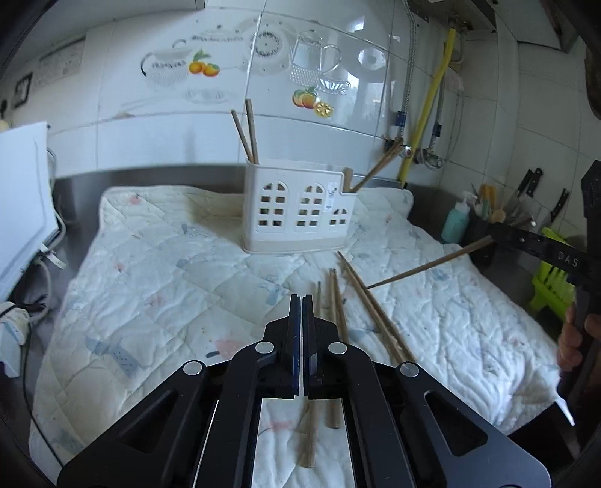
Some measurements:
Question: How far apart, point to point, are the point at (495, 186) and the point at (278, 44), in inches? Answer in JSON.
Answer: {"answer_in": 27.3}

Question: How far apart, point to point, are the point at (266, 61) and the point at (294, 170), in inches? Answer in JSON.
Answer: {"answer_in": 10.8}

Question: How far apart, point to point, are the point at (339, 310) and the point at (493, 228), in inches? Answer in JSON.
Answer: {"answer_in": 8.0}

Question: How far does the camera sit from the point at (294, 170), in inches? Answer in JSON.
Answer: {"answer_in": 12.7}

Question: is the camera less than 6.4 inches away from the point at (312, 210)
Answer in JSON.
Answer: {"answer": false}

